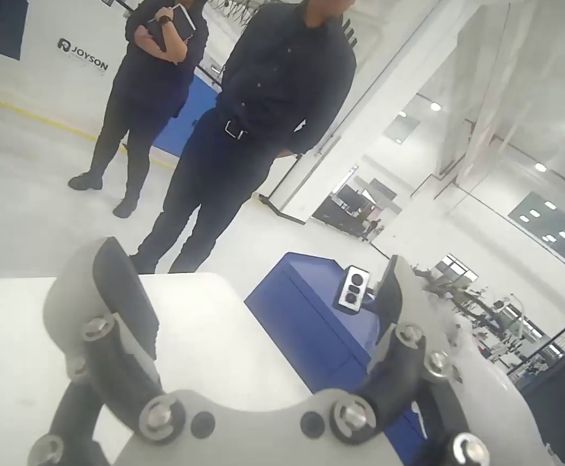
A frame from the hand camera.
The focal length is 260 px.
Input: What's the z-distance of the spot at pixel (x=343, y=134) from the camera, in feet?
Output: About 13.8 feet
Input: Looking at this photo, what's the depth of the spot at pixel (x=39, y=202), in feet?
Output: About 4.6 feet
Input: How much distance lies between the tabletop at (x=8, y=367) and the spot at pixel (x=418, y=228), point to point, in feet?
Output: About 24.1 feet
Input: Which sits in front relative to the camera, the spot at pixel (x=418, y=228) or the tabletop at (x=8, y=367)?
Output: The tabletop at (x=8, y=367)
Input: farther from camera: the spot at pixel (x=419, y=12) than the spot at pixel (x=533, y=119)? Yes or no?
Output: No
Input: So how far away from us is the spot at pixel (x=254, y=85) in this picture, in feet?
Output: About 2.9 feet
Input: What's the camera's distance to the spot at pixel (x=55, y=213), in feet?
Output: About 4.7 feet
